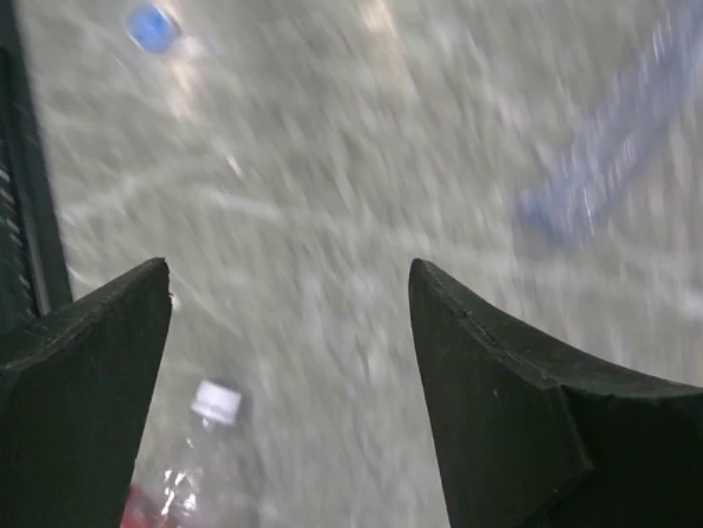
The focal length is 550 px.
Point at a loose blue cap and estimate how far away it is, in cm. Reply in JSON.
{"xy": [146, 25], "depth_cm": 37.3}
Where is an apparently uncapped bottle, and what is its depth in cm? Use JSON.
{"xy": [215, 411], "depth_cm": 39.8}
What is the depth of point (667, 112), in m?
0.359
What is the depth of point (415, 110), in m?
0.368
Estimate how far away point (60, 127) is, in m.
0.384
